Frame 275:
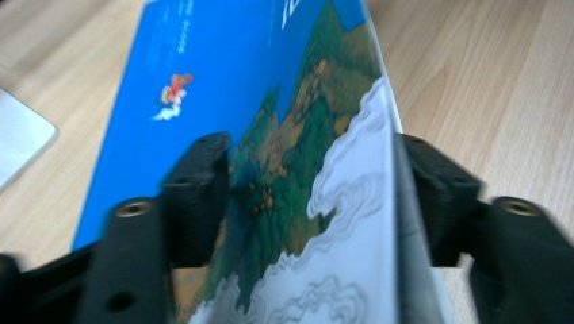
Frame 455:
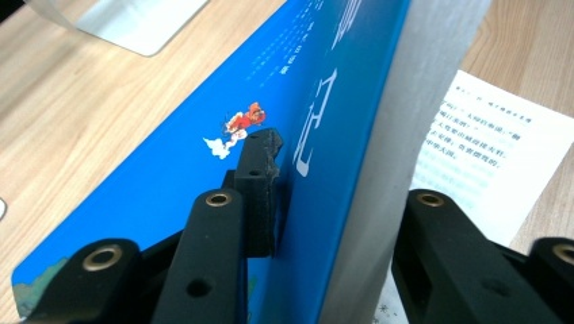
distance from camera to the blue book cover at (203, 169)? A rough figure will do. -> 15cm.
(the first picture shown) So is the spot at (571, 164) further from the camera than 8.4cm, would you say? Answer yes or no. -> Yes.
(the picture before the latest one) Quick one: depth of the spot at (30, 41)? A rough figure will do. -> 29cm.
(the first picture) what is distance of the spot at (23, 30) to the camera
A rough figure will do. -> 30cm.
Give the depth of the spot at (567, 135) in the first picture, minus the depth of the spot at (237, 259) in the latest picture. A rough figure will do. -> 9cm.
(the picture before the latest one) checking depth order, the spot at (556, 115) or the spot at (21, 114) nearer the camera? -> The spot at (556, 115).
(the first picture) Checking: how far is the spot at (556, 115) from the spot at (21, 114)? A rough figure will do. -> 37cm.
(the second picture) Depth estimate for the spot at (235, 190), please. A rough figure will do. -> 8cm.
